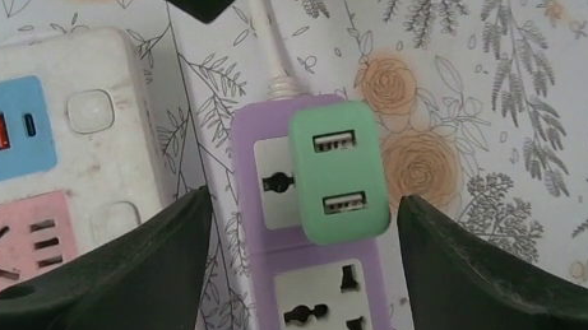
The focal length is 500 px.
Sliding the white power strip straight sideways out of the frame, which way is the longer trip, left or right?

Right.

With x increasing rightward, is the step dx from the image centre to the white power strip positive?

No.

